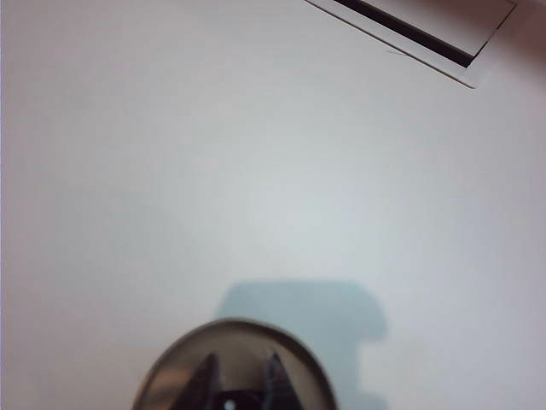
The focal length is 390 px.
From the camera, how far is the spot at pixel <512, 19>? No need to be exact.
31 centimeters
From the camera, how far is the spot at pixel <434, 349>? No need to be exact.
20 centimeters
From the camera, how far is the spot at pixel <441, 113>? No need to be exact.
26 centimeters
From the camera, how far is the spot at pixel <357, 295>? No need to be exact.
21 centimeters
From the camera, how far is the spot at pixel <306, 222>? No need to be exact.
23 centimeters
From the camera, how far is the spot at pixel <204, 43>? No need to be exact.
29 centimeters
